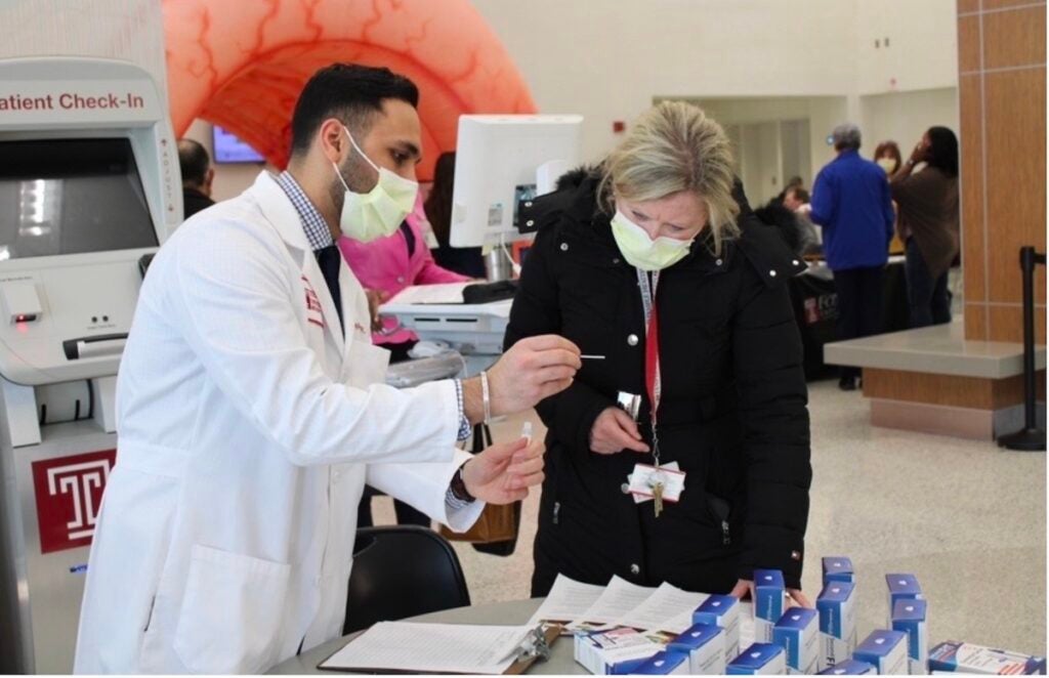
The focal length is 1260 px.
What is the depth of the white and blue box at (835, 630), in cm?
182.1
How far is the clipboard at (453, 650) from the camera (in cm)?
200.6
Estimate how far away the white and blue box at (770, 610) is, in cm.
192.2
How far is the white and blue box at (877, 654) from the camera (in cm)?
166.9
